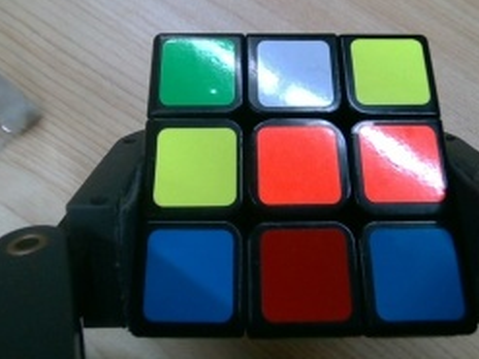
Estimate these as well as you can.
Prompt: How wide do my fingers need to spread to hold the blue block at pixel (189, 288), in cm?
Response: 1.4 centimeters

